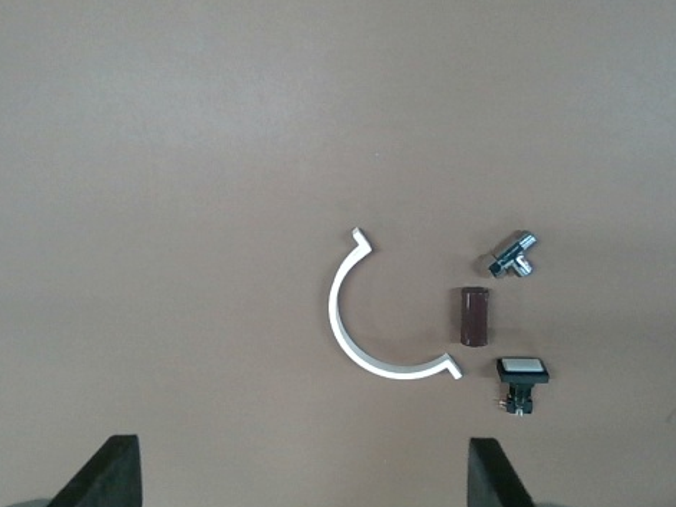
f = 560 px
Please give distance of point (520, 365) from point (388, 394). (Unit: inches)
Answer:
approx 6.0 in
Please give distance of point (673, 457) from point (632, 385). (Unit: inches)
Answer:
approx 4.0 in
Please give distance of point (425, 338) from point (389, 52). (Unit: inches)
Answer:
approx 12.3 in
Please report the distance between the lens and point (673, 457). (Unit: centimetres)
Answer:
Around 62.6 cm.
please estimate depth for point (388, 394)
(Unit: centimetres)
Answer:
I'd estimate 64.6 cm.
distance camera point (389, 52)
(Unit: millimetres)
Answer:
That's 583 mm.
